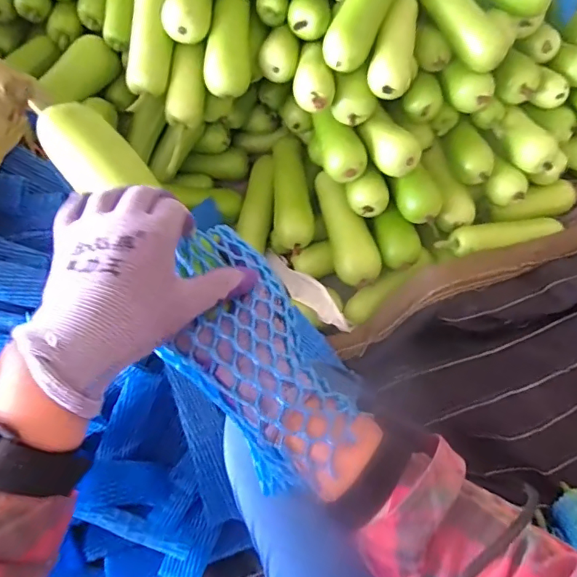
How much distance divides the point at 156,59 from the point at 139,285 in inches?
23.28

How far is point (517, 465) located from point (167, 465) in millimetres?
532

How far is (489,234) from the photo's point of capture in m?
0.806

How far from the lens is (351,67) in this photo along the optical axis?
2.271ft

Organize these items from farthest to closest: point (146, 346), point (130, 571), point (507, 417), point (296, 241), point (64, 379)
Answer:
point (296, 241) → point (507, 417) → point (130, 571) → point (146, 346) → point (64, 379)

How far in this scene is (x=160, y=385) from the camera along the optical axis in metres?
0.679

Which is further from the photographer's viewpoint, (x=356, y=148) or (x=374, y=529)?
(x=356, y=148)

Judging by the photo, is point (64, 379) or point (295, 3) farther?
point (295, 3)

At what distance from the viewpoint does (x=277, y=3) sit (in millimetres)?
746

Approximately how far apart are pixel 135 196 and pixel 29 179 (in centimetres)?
46.7

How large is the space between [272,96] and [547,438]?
2.526 ft

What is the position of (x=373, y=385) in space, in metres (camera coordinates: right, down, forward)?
(0.137, 0.154, 0.762)

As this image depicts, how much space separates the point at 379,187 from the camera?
0.781 m

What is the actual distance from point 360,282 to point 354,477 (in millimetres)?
528

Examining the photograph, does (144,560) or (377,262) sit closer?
(144,560)

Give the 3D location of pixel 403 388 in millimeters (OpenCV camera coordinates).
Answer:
(187, 160, 768)

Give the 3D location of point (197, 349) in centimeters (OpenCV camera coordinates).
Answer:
(-6.0, 4.0, 31.6)

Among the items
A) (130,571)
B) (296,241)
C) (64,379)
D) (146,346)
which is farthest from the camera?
(296,241)

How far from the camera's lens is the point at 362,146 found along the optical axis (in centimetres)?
74.5

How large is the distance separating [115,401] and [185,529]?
0.198m

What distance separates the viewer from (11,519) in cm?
24.8

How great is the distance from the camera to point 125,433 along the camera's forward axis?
664 mm

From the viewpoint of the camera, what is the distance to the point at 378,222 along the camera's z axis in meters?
0.798
